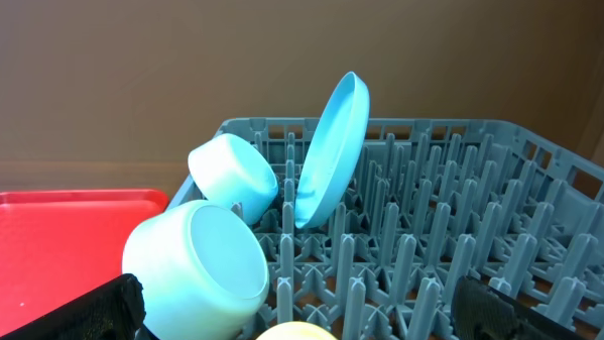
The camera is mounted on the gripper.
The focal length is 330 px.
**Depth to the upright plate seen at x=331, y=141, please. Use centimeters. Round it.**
~44 cm

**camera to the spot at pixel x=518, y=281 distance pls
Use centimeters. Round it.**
~32 cm

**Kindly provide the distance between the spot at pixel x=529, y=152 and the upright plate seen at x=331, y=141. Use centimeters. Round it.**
~33 cm

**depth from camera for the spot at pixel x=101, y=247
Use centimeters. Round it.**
~40 cm

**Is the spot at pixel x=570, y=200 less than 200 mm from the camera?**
Nope

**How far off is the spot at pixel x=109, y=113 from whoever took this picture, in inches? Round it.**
~23 in

